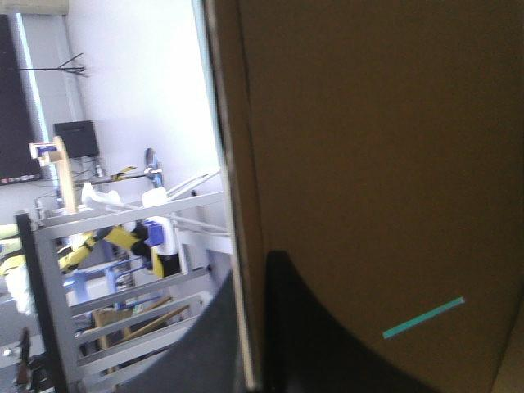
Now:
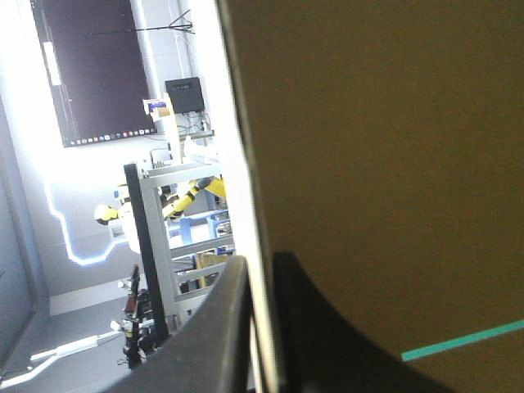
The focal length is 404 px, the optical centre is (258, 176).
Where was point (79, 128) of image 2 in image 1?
out of view
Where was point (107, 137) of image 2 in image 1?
out of view
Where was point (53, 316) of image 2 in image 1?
out of view
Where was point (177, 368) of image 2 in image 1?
on the gripper
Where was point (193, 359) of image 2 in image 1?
on the gripper
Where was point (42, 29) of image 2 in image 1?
out of view
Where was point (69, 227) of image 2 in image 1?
out of view
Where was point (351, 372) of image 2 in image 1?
on the gripper
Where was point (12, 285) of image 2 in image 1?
out of view
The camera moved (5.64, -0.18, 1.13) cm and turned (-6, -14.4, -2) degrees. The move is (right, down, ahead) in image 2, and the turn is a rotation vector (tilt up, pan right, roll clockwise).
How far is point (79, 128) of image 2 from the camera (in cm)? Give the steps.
Match in image 1: out of view, so can't triangulate
Depth by eye ≈ 435.9 cm
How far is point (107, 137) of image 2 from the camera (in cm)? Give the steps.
Match in image 1: out of view, so can't triangulate
Depth by eye ≈ 445.5 cm
